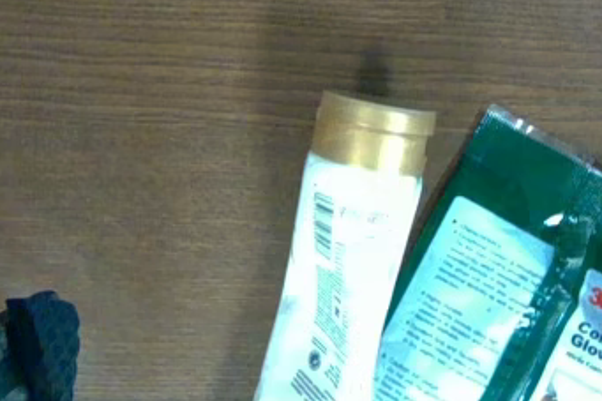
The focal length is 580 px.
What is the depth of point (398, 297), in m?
0.265
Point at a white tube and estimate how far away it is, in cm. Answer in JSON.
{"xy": [362, 182], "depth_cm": 21.7}
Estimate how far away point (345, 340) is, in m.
0.221
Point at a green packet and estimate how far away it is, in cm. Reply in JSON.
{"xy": [549, 249], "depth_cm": 26.2}
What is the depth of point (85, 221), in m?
0.267
